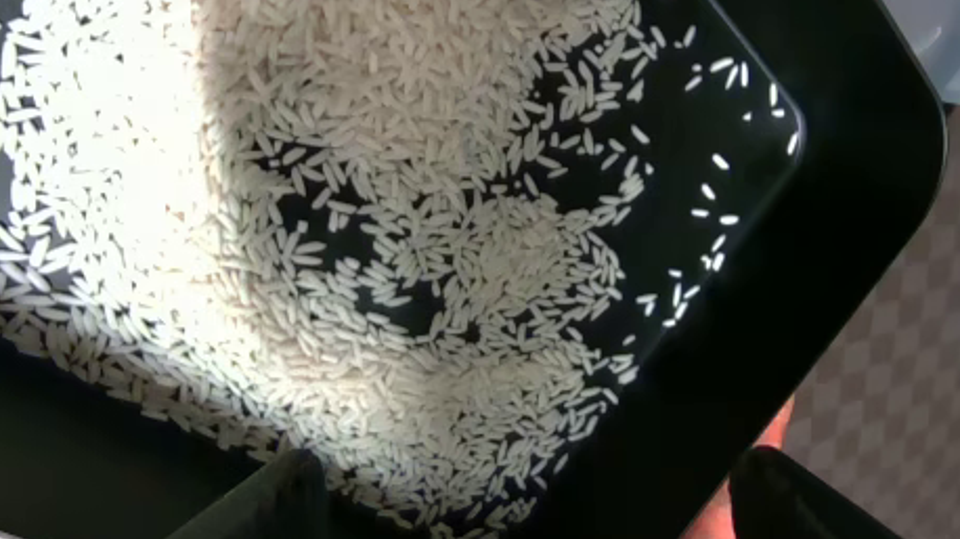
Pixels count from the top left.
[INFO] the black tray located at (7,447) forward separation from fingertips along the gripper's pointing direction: 0.9 inches
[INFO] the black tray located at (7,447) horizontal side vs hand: left
